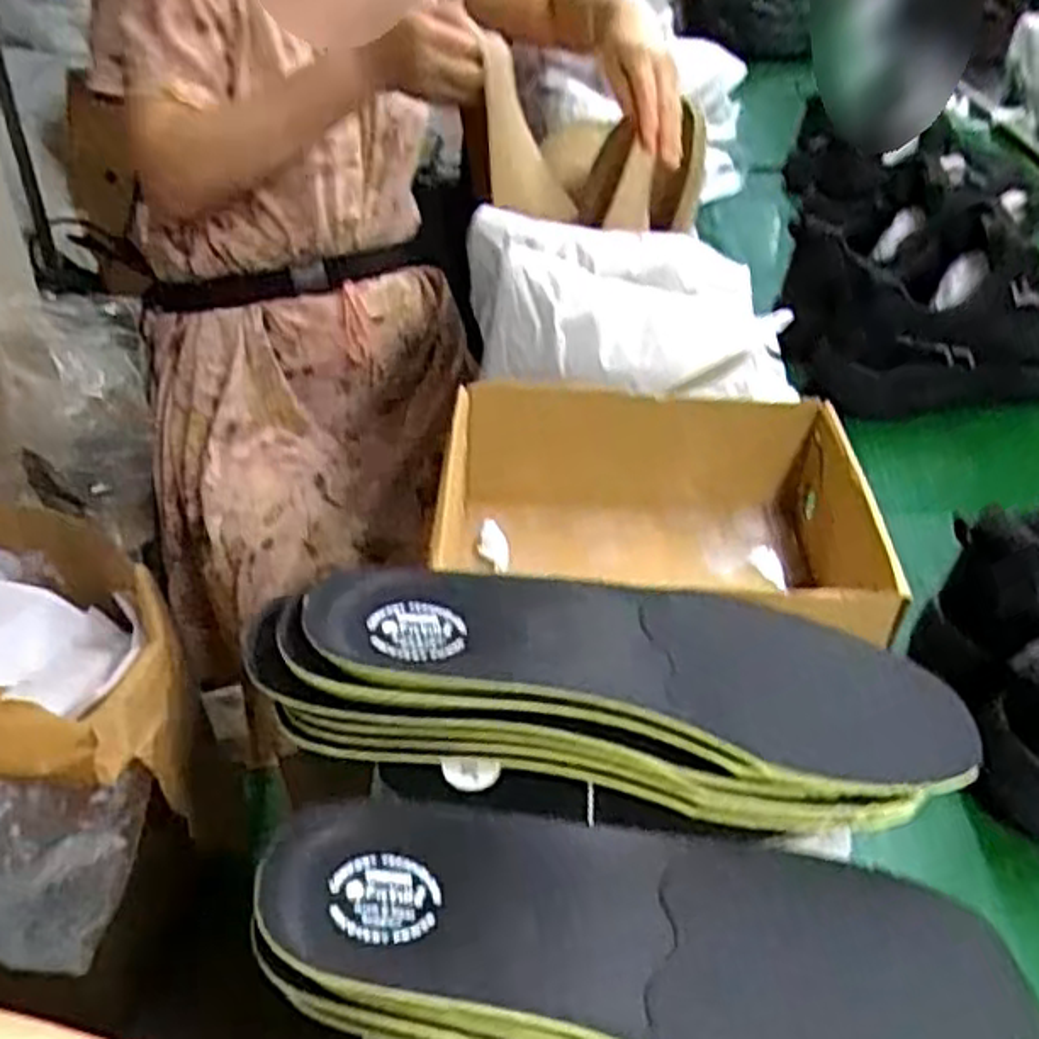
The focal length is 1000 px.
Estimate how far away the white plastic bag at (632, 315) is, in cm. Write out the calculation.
Edges: (473, 313), (776, 341)
Actual size ≈ 23.5 cm
Size in the image = √((776 - 473)² + (341 - 313)²) = 304 px
Distance = focal length × actual size / size in the image = 1000 × 23.5 / 304 = 77.3 cm
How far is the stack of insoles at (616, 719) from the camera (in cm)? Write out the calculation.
Edges: (257, 634), (979, 767)
Actual size ≈ 33.5 cm
Size in the image = √((979 - 257)² + (767 - 634)²) = 734 px
Distance = focal length × actual size / size in the image = 1000 × 33.5 / 734 = 45.6 cm
